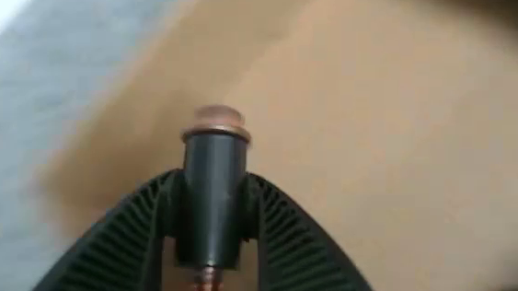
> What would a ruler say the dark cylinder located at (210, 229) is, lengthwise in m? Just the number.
0.04
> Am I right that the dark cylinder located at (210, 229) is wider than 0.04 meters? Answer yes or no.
No.
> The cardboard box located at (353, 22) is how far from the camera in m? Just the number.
0.16
